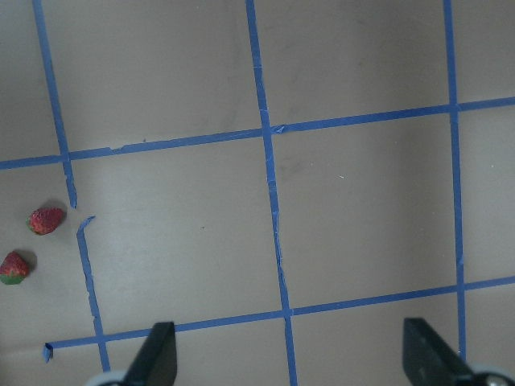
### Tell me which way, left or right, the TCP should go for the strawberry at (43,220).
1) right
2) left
2

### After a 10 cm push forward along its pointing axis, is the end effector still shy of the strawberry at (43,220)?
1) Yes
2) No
1

